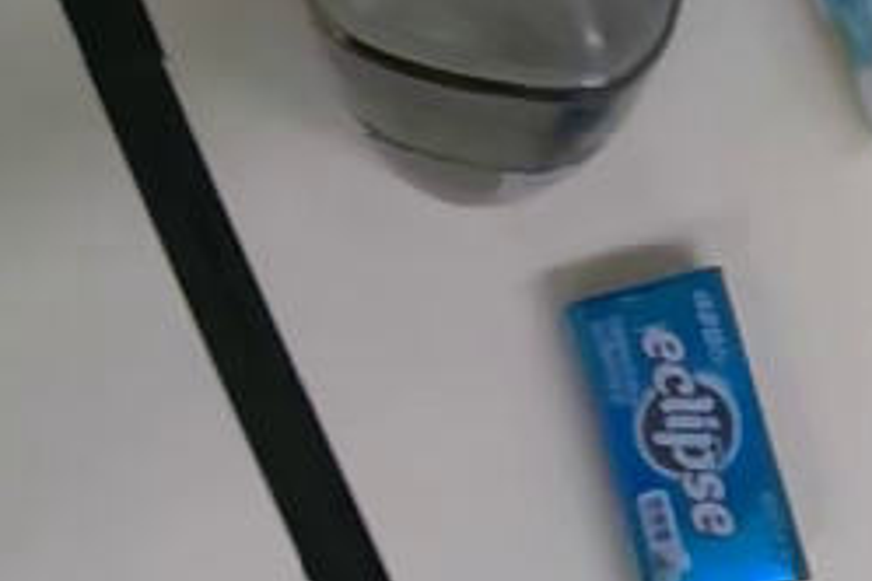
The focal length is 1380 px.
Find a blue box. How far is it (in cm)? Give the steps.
Position in the image: (660, 344)
Opposite edges: (607, 463), (762, 419)
Size in pixels = √((762 - 607)² + (463 - 419)²) = 161 px
Real size ≈ 3.8 cm
Depth = focal length × real size / size in pixels = 1380 × 3.8 / 161 = 32.6 cm
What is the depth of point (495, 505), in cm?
34.2
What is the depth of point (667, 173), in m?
0.356
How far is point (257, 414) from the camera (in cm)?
34.2
